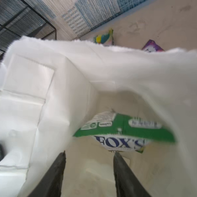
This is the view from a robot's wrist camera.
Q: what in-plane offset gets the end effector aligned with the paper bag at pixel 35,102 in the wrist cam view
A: left 61 mm, then up 24 mm
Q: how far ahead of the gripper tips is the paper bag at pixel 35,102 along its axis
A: 53 mm
